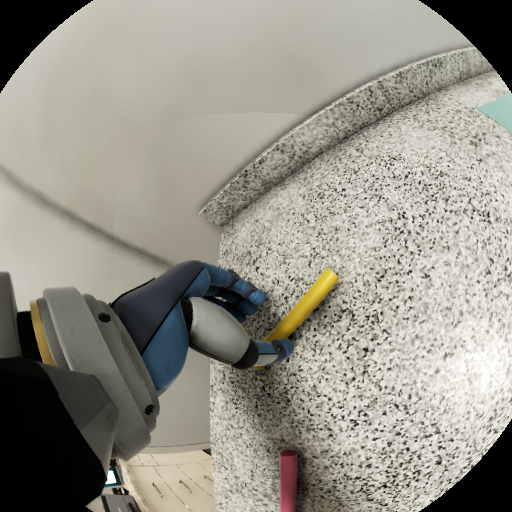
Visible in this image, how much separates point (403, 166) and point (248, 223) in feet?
0.820

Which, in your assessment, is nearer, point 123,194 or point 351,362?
point 351,362

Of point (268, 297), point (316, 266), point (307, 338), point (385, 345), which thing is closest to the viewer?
point (385, 345)

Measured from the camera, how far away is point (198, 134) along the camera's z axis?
0.224 meters

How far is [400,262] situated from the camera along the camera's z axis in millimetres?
118

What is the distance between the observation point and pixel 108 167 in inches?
9.40

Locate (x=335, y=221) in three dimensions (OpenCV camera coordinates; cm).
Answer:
(8.6, -3.8, 18.4)

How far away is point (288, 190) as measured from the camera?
268mm

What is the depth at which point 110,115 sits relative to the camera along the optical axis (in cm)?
16.1

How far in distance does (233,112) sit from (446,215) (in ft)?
0.911

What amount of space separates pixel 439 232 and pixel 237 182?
0.941ft

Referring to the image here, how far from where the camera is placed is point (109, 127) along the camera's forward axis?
6.98 inches

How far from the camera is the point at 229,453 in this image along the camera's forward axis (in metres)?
0.132

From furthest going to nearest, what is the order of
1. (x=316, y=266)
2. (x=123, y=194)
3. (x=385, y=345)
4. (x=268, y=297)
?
(x=123, y=194) → (x=268, y=297) → (x=316, y=266) → (x=385, y=345)

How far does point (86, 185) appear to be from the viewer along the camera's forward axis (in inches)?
10.09

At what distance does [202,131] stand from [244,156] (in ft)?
0.258

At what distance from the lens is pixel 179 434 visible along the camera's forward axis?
29.1cm

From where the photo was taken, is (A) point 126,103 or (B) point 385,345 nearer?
(B) point 385,345

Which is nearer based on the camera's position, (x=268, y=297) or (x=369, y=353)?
(x=369, y=353)

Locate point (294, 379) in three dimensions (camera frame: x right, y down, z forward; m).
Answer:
(0.036, 0.115, 0.141)

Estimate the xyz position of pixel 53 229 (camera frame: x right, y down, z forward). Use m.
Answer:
(-0.536, -0.070, 0.264)

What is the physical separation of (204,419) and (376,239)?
0.598 metres

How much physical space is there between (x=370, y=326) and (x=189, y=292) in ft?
0.436
